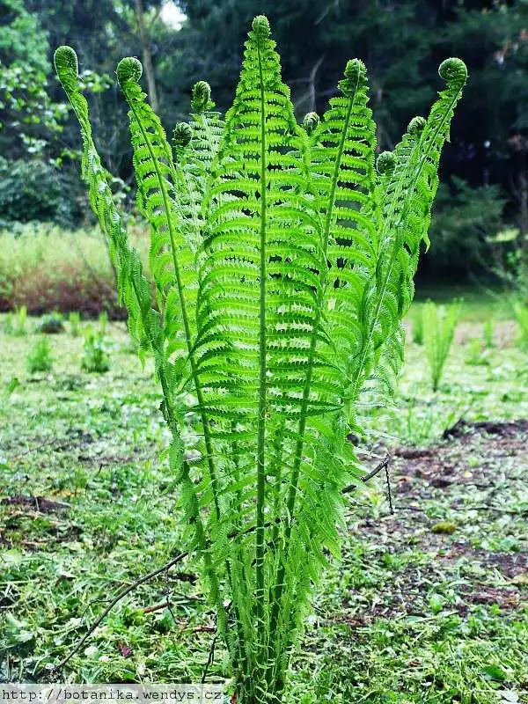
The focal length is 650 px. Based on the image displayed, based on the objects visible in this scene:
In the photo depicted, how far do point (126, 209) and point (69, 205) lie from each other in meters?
6.88

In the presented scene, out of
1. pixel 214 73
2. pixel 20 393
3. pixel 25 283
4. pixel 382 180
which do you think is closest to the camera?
pixel 382 180

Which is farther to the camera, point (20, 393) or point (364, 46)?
point (364, 46)

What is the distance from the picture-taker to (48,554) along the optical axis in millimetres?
1833

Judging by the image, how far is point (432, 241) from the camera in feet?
44.1

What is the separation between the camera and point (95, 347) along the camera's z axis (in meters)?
4.85

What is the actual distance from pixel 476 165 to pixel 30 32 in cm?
1026

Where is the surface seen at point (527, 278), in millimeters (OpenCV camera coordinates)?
(3684, -1027, 9148)

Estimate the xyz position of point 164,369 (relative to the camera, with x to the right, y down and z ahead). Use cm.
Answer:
(-17, 3, 108)

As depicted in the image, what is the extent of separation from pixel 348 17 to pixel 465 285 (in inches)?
254

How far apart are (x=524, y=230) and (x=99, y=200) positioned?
562 inches

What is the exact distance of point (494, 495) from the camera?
249 centimetres

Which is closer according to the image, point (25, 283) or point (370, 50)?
point (25, 283)

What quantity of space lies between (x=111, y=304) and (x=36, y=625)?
8192 millimetres

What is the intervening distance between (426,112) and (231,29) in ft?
15.5

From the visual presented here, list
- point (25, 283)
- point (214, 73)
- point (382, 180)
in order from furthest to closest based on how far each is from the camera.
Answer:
point (214, 73), point (25, 283), point (382, 180)

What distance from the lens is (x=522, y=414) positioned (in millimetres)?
3768

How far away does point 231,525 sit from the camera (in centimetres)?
114

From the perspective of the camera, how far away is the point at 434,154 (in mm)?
1081

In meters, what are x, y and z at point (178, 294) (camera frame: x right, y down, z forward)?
(-0.15, -0.10, 1.13)

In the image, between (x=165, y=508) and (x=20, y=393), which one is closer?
(x=165, y=508)

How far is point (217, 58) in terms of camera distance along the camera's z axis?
1249cm

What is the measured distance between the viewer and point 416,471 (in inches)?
110
